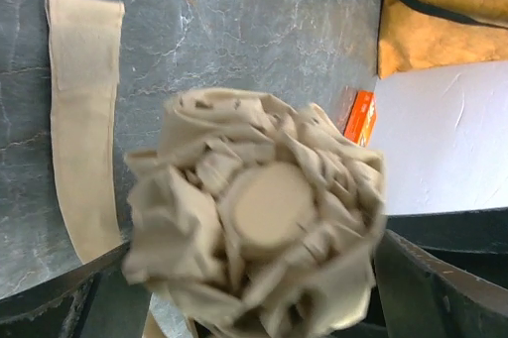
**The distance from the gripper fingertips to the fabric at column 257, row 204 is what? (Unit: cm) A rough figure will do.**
4 cm.

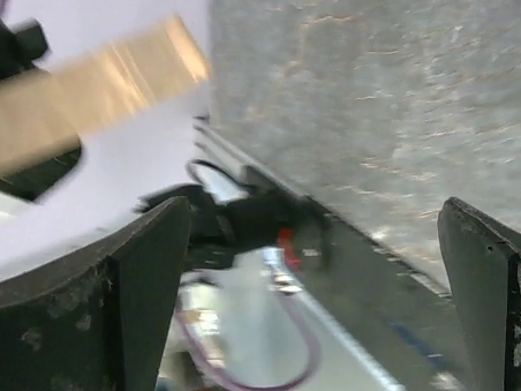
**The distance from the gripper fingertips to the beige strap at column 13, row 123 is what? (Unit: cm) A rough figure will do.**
12 cm.

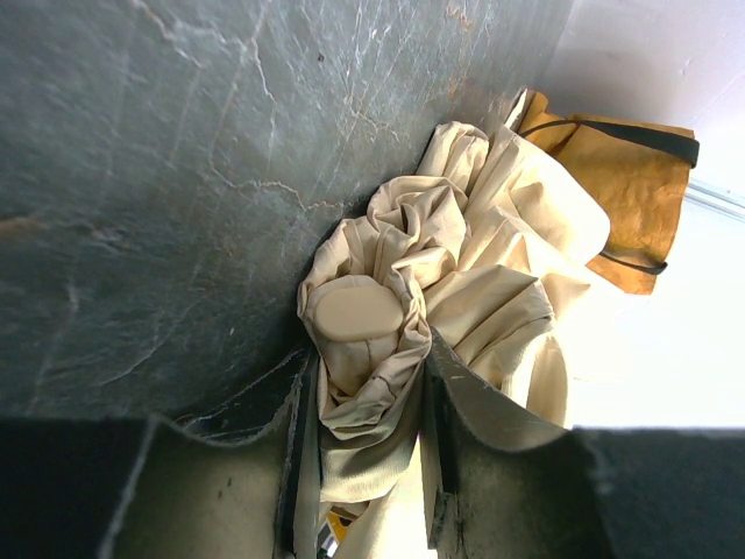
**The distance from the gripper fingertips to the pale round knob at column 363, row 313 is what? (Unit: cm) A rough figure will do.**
4 cm.

